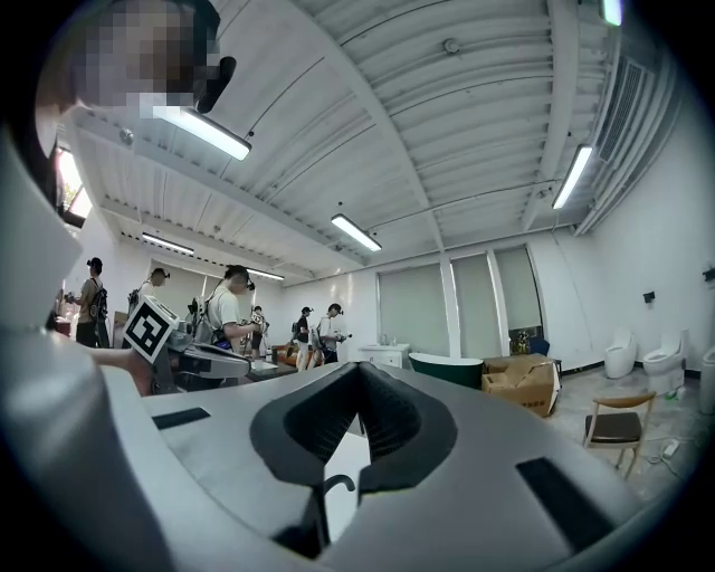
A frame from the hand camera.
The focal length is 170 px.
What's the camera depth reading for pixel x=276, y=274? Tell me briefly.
Somewhere near 4.84 m.
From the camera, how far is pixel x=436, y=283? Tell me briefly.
3.50 m.
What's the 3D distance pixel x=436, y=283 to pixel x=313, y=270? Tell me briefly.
About 3.63 m.
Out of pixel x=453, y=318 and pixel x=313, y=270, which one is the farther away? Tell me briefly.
Looks like pixel x=313, y=270.
